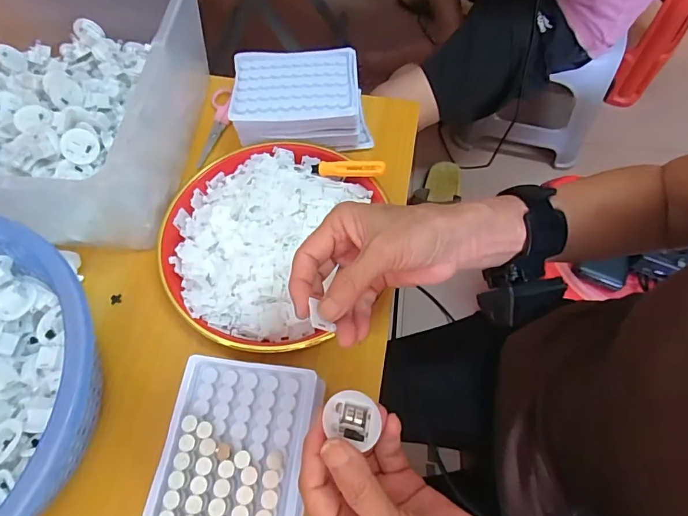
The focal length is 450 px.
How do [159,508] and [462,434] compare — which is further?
[462,434]

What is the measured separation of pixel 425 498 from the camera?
257 mm

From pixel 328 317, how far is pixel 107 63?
1.388 feet

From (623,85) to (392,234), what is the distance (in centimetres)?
115.6

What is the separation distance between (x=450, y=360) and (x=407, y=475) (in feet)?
0.677

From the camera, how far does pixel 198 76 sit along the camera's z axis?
1.727ft

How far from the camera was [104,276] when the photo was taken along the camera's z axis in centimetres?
43.2

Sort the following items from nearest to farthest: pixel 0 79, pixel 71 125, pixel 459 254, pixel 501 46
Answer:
pixel 459 254 < pixel 71 125 < pixel 0 79 < pixel 501 46

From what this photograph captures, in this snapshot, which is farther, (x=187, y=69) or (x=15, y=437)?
(x=187, y=69)

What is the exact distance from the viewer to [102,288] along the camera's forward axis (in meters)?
0.426

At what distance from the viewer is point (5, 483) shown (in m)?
0.292

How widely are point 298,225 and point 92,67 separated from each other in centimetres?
31.5

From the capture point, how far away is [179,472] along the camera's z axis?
29.8 cm

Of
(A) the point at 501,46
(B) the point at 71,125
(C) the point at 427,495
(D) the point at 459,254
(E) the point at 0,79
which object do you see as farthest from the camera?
(A) the point at 501,46

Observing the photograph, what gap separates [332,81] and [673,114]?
1.875 meters

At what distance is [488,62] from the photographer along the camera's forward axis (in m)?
0.791

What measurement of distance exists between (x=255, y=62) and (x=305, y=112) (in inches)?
3.56

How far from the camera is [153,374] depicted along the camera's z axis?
42.1cm

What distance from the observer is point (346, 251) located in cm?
30.3

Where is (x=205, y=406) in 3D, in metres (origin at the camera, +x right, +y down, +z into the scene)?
(-0.100, 0.107, 0.323)

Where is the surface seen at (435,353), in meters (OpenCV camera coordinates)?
(0.097, 0.101, 0.473)

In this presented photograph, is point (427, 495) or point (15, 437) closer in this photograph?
point (427, 495)

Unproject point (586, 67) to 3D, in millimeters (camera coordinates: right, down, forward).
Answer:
(466, -366, 845)
